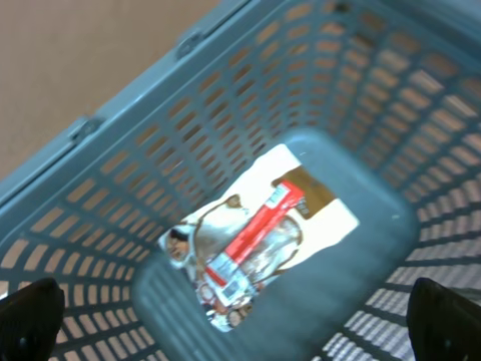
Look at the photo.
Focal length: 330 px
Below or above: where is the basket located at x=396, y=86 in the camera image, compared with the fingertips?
above
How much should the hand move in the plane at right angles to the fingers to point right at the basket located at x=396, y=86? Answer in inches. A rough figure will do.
right: 6 inches / up: 1 inch
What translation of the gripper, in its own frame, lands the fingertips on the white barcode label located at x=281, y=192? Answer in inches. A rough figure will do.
right: 3 inches / down: 5 inches / forward: 12 inches
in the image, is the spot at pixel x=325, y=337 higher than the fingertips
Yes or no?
no
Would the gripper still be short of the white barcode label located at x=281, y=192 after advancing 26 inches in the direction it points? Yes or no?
no
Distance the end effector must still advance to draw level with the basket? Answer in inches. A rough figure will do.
roughly 10 inches
